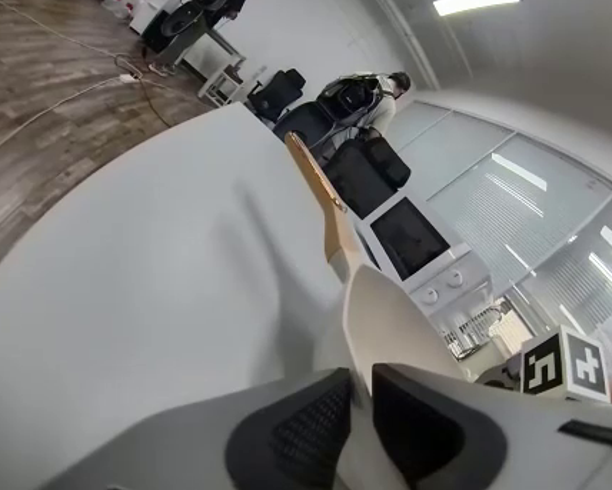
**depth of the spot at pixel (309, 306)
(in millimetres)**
Looks like 273 millimeters.

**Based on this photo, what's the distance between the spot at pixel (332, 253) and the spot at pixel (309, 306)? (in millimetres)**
I get 127 millimeters.

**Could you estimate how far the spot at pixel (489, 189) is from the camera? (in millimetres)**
Approximately 1374 millimeters.

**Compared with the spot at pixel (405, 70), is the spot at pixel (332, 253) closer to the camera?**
Yes.

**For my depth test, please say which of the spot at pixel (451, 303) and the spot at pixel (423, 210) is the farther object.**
I'd go with the spot at pixel (423, 210).

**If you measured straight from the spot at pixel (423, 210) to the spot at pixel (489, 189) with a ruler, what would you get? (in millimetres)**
Looks like 1443 millimeters.

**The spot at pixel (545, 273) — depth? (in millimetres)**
I'd estimate 793 millimeters.

